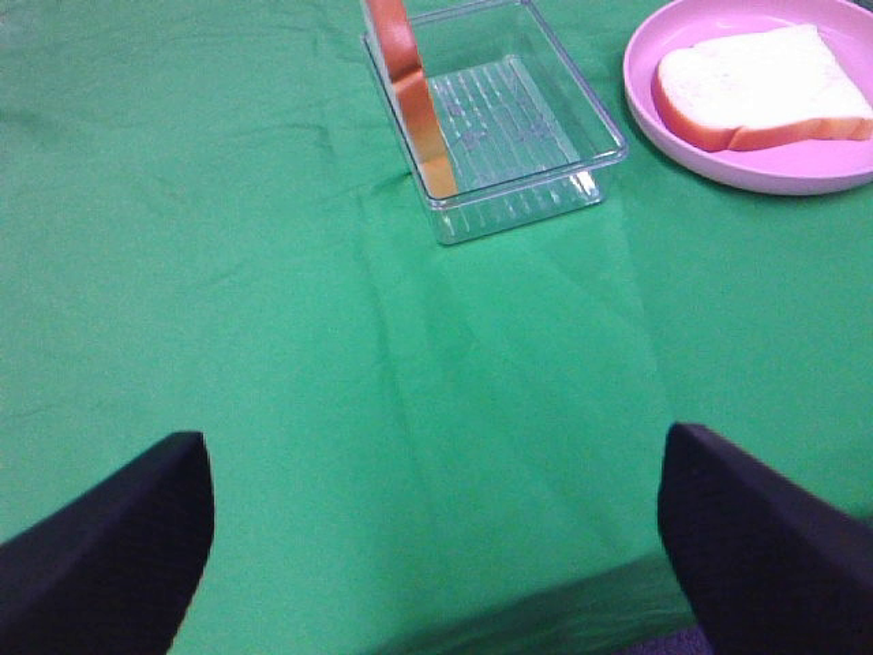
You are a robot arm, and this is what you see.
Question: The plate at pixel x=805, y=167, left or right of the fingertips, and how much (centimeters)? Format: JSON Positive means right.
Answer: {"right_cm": 25.6}

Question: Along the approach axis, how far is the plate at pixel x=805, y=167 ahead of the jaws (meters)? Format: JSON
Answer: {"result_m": 0.356}

